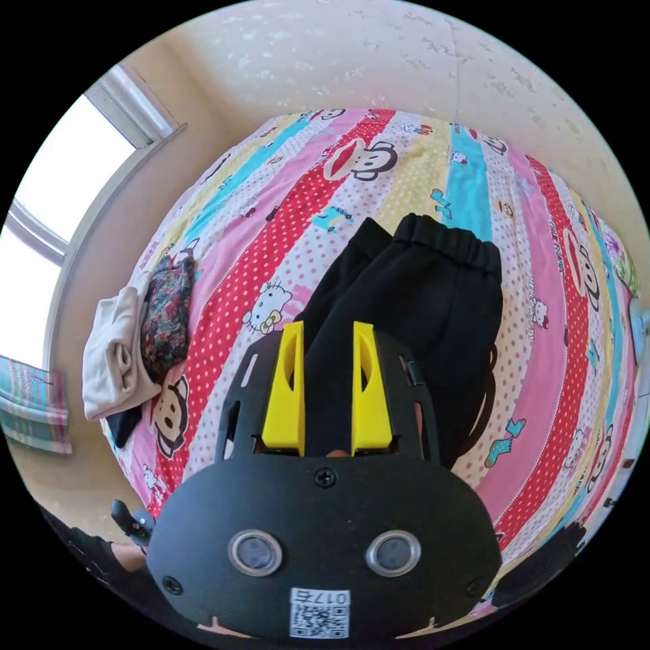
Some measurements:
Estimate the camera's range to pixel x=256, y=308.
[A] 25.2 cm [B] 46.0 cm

[A]

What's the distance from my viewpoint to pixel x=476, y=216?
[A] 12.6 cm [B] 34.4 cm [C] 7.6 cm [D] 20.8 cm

[D]

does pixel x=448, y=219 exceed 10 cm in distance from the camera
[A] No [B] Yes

[B]

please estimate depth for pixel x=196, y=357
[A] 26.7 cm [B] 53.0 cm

[A]

